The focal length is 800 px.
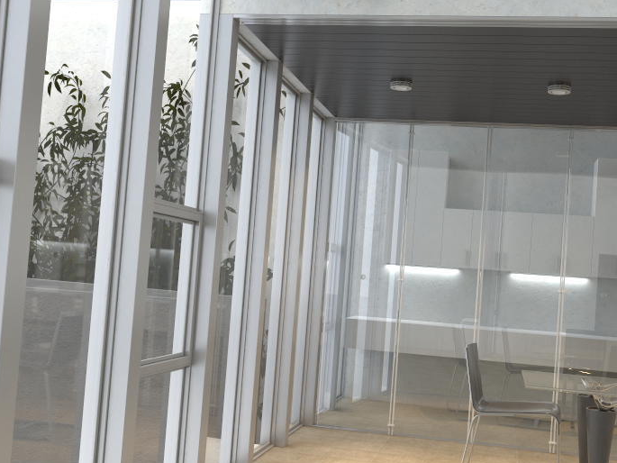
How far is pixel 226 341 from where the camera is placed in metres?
4.94

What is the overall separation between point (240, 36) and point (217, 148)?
82 centimetres

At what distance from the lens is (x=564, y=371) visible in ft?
21.1

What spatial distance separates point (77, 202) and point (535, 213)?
443cm

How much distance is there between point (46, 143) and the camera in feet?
9.56

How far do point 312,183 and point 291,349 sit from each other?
5.07 feet

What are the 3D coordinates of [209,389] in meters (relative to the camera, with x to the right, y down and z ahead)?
(-0.54, 0.86, 4.36)

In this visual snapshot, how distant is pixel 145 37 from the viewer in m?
3.49

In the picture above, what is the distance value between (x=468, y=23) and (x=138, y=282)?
215cm

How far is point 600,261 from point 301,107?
274 centimetres

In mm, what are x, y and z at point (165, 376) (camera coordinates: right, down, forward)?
(-723, 736, 4062)

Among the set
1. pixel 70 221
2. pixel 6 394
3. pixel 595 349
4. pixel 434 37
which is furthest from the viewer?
pixel 595 349

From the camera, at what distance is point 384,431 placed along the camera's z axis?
22.1 ft

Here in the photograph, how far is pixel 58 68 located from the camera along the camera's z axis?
2.97 metres

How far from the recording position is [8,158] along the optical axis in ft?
8.40

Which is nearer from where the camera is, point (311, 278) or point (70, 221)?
point (70, 221)

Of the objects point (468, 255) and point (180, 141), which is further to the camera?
point (468, 255)

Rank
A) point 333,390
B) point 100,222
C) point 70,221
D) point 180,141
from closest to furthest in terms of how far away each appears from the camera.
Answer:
point 70,221
point 100,222
point 180,141
point 333,390

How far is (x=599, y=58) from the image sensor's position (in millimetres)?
4588

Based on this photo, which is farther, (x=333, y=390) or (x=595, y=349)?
(x=333, y=390)

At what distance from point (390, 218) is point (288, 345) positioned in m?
1.53

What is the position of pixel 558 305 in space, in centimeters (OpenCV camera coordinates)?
(206, 61, 648)

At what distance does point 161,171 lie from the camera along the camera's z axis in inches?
153
